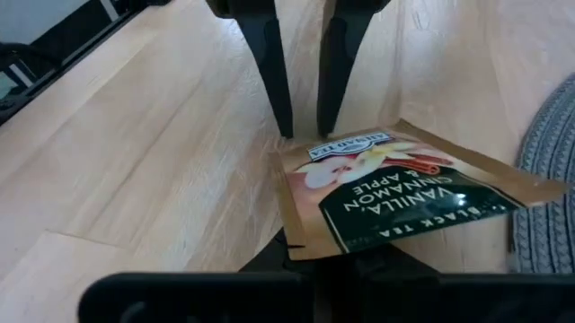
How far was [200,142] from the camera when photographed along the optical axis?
143 millimetres

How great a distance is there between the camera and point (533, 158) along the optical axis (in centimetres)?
11.5

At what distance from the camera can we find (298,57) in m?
0.182

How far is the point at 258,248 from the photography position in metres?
0.106

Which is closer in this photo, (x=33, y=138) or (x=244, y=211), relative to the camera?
(x=244, y=211)

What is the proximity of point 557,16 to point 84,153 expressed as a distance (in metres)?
0.278

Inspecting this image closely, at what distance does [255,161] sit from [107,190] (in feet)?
0.221

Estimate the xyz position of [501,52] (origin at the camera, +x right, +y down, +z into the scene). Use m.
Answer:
(0.117, -0.061, 0.162)

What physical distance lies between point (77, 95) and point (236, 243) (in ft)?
0.489

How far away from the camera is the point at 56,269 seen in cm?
10.9

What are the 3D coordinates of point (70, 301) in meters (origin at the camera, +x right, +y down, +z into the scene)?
(-0.076, 0.048, 0.101)

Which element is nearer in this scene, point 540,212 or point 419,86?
point 540,212

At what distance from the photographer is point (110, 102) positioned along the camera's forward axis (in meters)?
0.171

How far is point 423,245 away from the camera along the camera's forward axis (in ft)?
0.336

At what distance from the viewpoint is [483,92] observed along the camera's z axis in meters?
0.144

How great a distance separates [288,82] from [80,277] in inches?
5.13

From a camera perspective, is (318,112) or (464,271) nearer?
(464,271)
